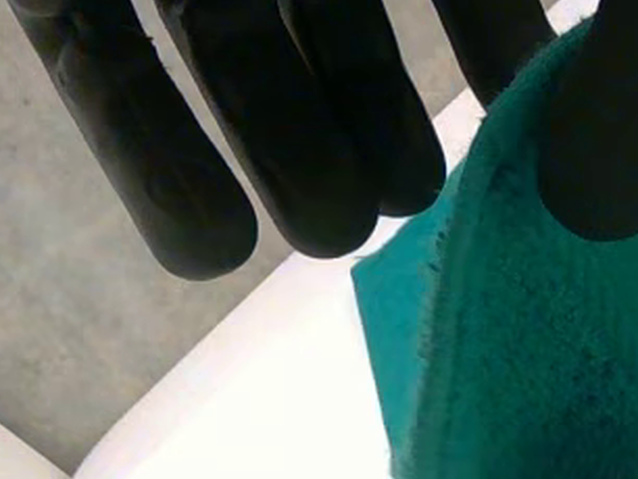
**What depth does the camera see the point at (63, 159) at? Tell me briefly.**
The point at (63, 159) lies at roughly 0.640 m from the camera.

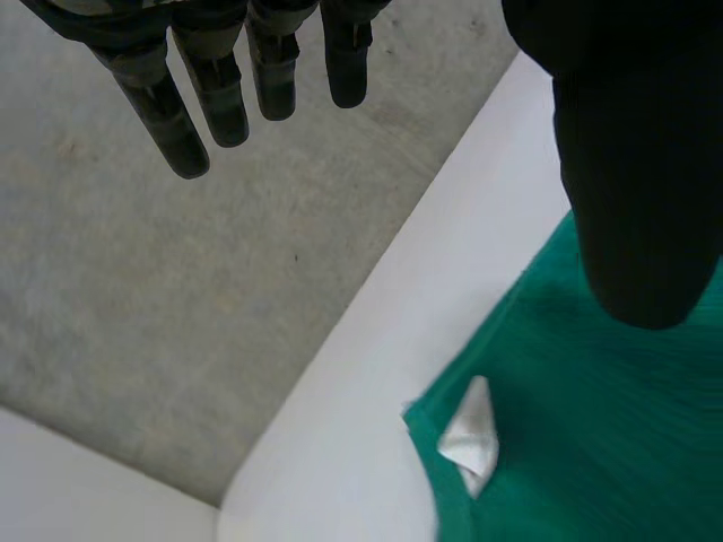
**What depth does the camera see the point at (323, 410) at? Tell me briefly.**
The point at (323, 410) lies at roughly 0.477 m from the camera.

